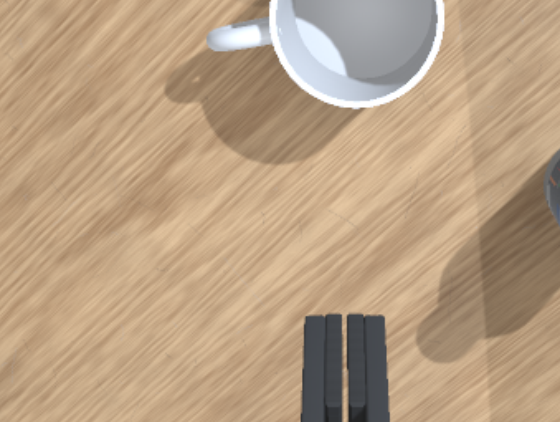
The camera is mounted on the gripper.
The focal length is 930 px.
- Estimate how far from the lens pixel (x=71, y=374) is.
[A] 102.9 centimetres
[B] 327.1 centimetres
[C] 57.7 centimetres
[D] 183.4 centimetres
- C
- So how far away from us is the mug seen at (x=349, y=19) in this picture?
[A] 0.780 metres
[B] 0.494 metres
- B
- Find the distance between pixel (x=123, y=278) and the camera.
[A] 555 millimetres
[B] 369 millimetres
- A
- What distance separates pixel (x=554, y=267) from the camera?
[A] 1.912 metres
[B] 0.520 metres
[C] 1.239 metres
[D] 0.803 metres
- B
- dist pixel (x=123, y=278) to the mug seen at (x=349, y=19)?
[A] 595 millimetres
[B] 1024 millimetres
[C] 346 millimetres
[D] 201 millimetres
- D
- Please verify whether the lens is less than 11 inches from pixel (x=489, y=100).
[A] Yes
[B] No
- B
